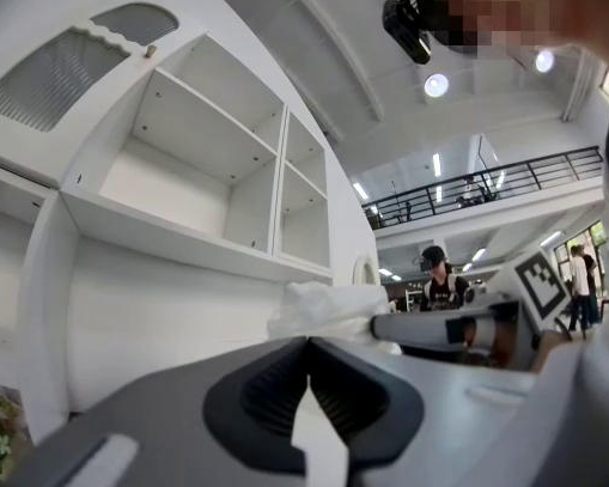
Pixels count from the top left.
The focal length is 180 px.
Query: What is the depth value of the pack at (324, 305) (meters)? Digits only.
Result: 0.143
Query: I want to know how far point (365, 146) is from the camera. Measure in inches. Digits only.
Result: 188.2
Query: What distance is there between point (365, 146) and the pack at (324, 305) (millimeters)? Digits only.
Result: 5738
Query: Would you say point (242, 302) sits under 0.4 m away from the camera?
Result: no
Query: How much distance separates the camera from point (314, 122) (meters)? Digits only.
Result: 1.499
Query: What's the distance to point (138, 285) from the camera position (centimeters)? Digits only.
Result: 34.1
